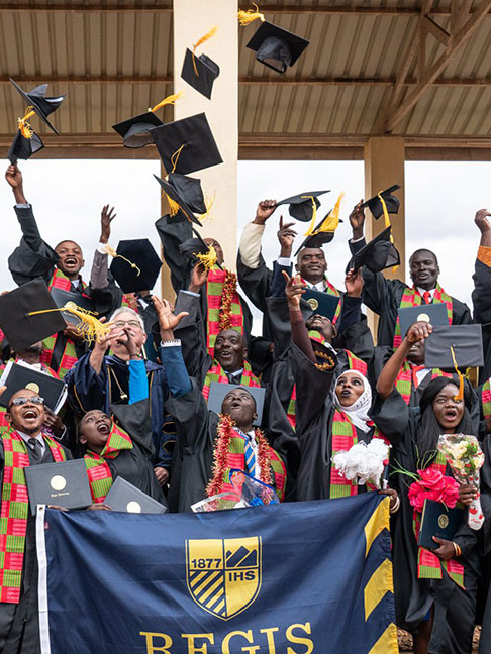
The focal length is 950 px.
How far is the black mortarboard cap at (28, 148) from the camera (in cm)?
580.1
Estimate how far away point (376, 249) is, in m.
5.736
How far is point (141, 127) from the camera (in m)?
6.055
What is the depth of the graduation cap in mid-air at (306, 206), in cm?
607.8
